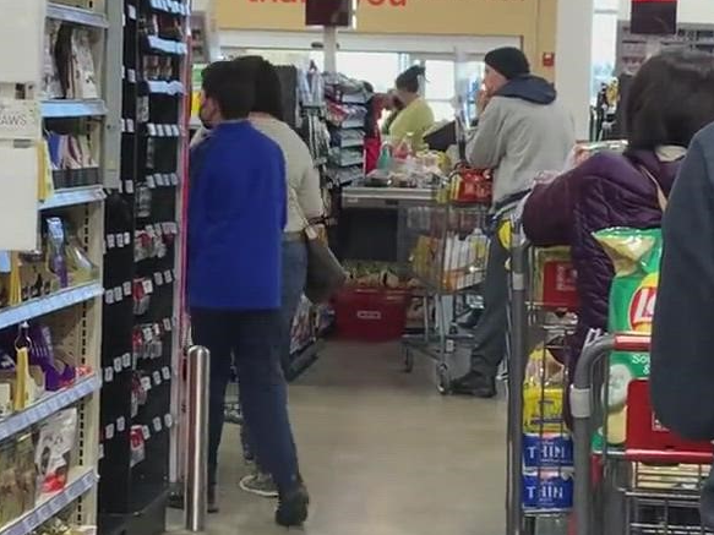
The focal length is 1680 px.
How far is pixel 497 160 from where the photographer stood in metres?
9.06

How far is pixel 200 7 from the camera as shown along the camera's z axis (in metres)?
9.94

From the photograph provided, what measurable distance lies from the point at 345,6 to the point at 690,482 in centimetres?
1036

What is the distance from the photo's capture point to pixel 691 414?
1.97 meters

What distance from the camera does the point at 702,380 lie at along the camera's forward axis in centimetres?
195

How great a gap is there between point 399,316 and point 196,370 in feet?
18.6

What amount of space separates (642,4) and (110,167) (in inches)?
304

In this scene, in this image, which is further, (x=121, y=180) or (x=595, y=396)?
(x=121, y=180)

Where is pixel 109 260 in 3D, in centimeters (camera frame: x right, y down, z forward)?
(-85, -2, 578)

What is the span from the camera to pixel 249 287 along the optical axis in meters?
6.41

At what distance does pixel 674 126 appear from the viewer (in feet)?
14.1

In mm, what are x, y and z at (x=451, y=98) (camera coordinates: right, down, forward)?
(974, -1740, 17336)

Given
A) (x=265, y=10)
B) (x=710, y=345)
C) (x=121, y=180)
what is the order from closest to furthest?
(x=710, y=345) < (x=121, y=180) < (x=265, y=10)

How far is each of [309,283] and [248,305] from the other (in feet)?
5.49

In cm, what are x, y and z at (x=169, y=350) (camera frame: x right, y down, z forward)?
(-72, 32, 647)

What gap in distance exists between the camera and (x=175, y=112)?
649cm

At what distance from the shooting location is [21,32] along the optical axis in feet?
13.4

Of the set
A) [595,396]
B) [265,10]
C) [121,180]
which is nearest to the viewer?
[595,396]

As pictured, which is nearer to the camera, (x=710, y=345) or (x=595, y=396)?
(x=710, y=345)

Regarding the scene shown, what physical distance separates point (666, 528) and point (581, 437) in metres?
0.25

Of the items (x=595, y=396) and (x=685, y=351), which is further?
(x=595, y=396)

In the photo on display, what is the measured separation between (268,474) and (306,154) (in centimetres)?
161

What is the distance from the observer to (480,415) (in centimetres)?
914
